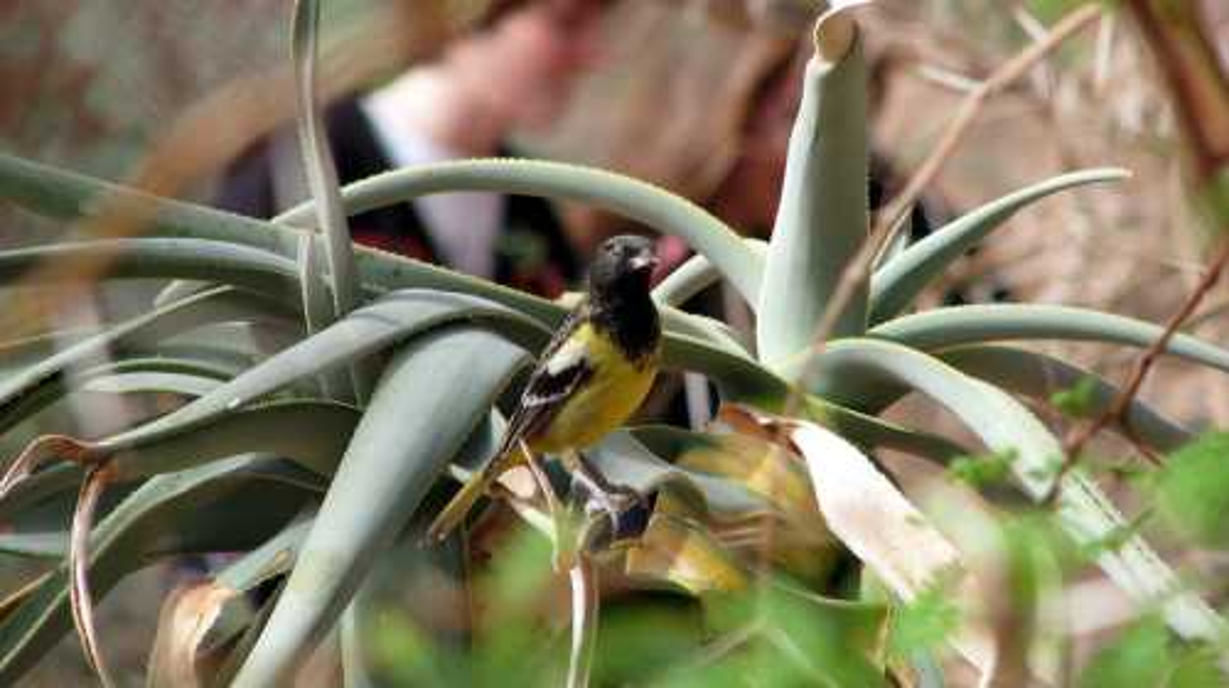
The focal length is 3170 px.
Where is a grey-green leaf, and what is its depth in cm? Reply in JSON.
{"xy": [819, 212], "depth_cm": 170.4}
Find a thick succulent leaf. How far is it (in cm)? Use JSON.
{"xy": [571, 190], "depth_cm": 180.9}
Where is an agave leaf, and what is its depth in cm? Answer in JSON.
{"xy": [328, 357], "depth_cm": 155.1}
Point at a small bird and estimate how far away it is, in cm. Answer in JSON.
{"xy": [581, 377], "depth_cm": 159.4}
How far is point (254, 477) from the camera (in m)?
1.607
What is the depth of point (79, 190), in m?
1.653
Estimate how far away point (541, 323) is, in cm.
169.9
